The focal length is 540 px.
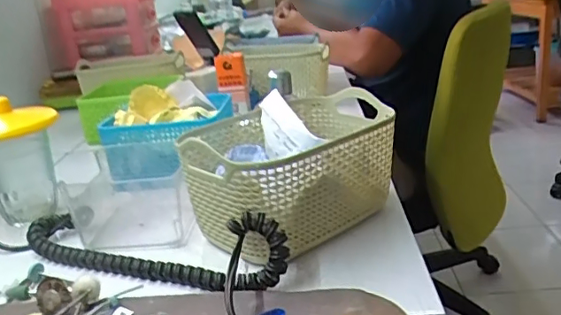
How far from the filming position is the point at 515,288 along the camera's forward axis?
157.9cm

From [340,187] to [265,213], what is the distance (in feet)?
0.21

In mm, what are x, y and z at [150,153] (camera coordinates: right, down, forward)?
(-118, -4, 492)

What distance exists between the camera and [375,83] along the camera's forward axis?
129.7 cm

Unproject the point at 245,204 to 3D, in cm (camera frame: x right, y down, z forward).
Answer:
(-2.4, 3.2, 36.5)

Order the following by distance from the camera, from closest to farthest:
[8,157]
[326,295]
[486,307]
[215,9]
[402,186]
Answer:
[326,295], [8,157], [402,186], [486,307], [215,9]

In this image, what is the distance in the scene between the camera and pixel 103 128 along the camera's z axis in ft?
1.84

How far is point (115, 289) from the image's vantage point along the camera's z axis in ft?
1.29

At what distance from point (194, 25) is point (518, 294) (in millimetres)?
1189

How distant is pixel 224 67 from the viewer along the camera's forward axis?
72.5 centimetres

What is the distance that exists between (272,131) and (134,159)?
5.49 inches

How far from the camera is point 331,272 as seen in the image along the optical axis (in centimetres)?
37.3

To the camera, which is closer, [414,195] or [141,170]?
[141,170]

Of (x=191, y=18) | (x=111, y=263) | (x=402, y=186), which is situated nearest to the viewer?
(x=111, y=263)

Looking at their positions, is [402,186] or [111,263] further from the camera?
[402,186]

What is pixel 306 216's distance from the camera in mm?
380

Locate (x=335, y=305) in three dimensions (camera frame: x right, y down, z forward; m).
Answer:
(0.034, 0.091, 0.330)

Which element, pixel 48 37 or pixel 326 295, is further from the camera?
pixel 48 37

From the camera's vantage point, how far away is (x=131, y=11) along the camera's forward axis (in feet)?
3.52

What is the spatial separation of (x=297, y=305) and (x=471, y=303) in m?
1.23

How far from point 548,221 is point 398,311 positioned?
6.186 feet

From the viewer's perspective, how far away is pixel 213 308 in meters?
0.34

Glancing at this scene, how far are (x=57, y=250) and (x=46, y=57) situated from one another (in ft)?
2.36
